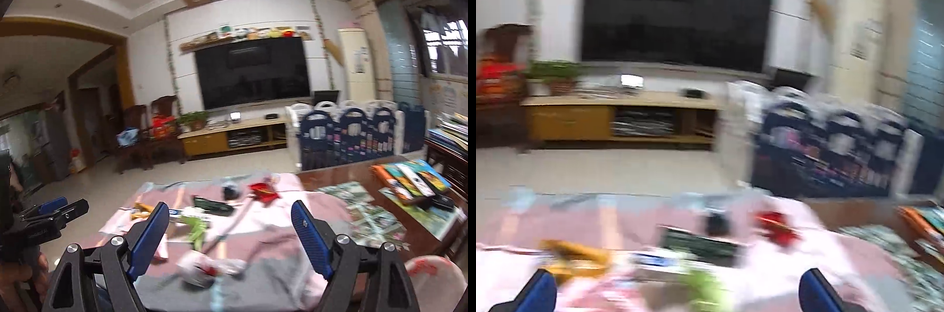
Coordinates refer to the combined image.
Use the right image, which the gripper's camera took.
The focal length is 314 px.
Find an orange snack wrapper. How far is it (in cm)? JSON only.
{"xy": [574, 256], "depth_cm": 37.4}
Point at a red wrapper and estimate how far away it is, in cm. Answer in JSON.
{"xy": [778, 228], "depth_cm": 53.8}
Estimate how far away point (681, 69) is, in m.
2.54
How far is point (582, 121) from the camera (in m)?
2.19
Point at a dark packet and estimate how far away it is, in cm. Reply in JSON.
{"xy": [699, 245], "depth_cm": 48.7}
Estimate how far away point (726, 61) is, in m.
2.54
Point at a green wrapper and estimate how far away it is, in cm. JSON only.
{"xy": [714, 301], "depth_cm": 37.6}
